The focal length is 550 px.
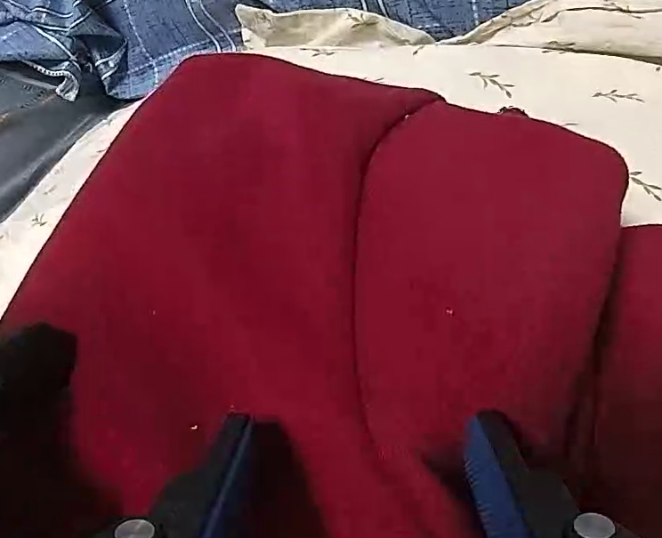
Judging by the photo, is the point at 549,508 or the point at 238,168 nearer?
the point at 549,508

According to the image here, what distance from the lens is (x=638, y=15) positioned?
24.7 cm

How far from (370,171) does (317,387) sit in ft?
0.218

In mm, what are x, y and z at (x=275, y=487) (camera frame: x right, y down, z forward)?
(-12, 46, 110)

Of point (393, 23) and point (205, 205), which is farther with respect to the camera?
point (393, 23)

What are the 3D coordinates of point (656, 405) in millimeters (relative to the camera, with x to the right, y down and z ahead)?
(80, 33, 115)

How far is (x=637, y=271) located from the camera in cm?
13.9

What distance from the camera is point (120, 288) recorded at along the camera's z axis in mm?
155

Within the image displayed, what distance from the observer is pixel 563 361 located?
0.114 meters

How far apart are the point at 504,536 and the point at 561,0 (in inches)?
11.51

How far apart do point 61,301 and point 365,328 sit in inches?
3.76

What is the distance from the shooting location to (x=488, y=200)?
0.460 ft

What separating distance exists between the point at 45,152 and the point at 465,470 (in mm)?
443

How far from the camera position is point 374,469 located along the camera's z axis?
0.110 meters

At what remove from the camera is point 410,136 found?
163 mm

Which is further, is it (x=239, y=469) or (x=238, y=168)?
(x=238, y=168)

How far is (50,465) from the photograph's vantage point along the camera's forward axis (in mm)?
125

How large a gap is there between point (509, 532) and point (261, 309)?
8.4 cm

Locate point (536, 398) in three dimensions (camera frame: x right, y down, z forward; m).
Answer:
(0.044, 0.028, 0.110)

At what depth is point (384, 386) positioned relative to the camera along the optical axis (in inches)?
4.75

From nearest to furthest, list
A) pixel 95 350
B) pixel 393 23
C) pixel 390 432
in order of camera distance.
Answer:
pixel 390 432 → pixel 95 350 → pixel 393 23

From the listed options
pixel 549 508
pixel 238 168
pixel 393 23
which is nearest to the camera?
pixel 549 508

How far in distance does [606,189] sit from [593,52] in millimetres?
177
